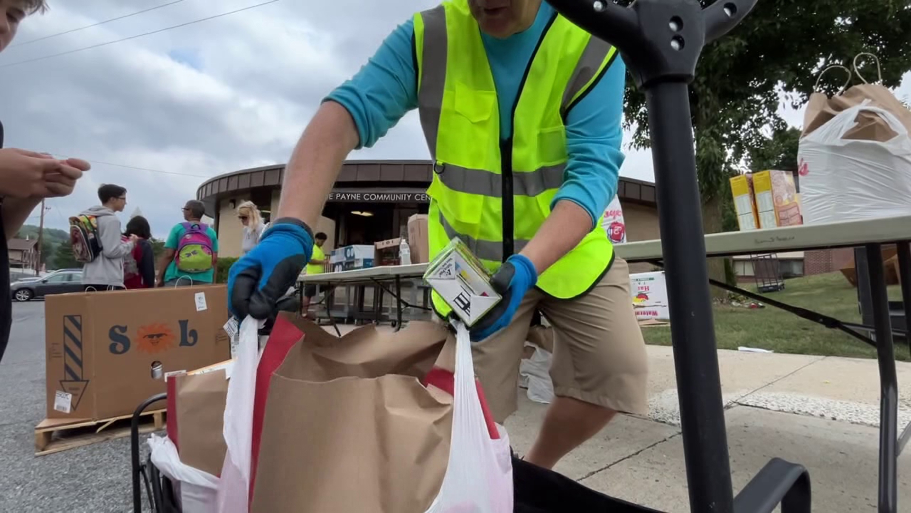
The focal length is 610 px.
Prompt: What's the range from the camera to the blue work glove at <270, 270>?
Response: 1.03 metres.

Prompt: What's the range from the camera to the cardboard box with sun drawing at <126, 345>?
Response: 3.16 metres.

Prompt: What's the range from the camera to the brown paper grocery bag at <356, 423>?
Response: 0.82 metres.

Prompt: What's the range from the camera to the point at <814, 163>?
Response: 2.15 metres.

Prompt: What's the range from the camera to the point at <377, 344>?
Response: 1.05 metres.

Prompt: What's the range from the camera to the point at <193, 308>?
Response: 3.45 metres.

